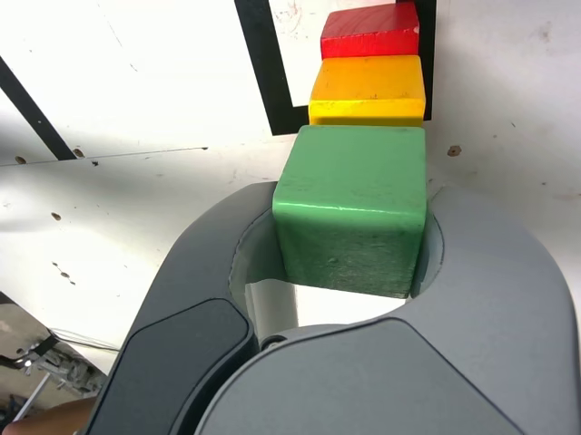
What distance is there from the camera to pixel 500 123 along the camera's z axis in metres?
0.198

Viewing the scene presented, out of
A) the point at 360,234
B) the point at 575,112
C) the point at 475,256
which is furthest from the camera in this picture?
the point at 575,112

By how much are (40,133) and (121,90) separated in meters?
0.096

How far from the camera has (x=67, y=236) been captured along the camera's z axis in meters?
0.369

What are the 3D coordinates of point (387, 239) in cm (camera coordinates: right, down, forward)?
(2.7, 0.6, 9.5)

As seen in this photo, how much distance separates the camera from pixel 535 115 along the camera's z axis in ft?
0.626

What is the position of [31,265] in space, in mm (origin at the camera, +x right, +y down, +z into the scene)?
(-316, 58, 432)

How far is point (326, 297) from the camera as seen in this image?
1.152ft

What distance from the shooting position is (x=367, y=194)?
9.6 cm

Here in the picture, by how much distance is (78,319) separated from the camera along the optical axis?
1.709 ft

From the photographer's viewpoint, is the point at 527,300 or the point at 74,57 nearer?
the point at 527,300

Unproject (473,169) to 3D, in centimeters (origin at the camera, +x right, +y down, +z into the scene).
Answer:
(11.7, -3.0, 22.1)

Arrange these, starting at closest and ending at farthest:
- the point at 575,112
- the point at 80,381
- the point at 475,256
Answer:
the point at 475,256 → the point at 575,112 → the point at 80,381

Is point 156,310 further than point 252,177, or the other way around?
point 252,177

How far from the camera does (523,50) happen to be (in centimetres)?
17.1

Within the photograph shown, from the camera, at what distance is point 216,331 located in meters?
0.071

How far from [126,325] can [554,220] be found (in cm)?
50.7

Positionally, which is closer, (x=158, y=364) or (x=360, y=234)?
(x=158, y=364)

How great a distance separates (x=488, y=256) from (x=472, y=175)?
0.557 feet

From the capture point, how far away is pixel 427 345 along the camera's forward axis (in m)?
0.059

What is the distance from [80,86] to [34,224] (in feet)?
0.661

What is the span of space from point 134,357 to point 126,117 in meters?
0.220

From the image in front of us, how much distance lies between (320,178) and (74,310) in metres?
0.526
